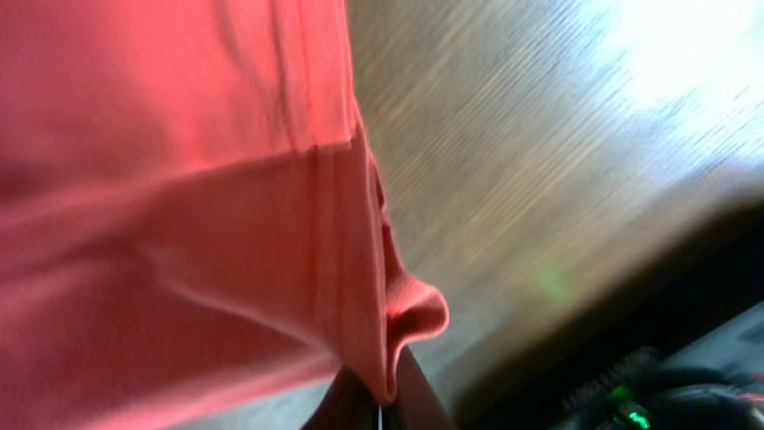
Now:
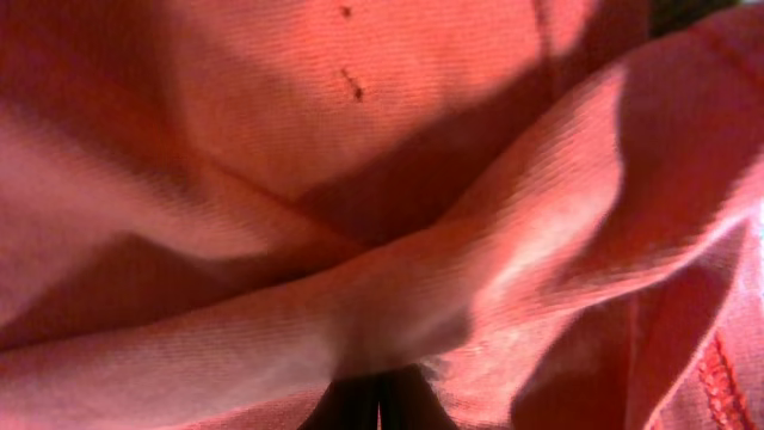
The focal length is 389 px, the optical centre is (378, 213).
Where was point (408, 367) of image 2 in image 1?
on the gripper
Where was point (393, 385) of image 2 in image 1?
on the gripper
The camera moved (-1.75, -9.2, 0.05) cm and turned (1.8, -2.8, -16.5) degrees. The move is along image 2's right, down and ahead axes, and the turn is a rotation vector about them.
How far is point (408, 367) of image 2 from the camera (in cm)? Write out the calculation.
Same point in image 1: it moves with the camera, so can't triangulate
Estimated depth ~ 7.5 cm
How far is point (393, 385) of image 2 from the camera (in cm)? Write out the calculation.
Same point in image 1: it moves with the camera, so can't triangulate
Estimated depth ~ 6.8 cm
